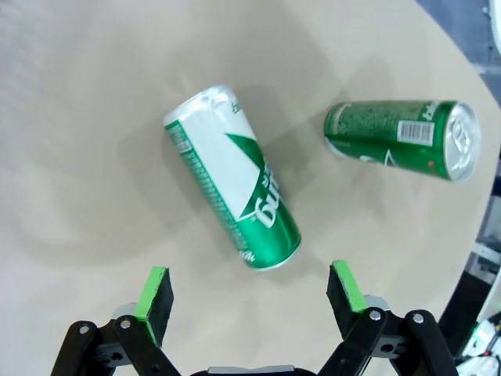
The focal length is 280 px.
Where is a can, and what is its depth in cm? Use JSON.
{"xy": [211, 133], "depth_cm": 17.0}
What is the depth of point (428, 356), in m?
0.066
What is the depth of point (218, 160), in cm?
17.6
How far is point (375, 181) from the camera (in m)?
0.285
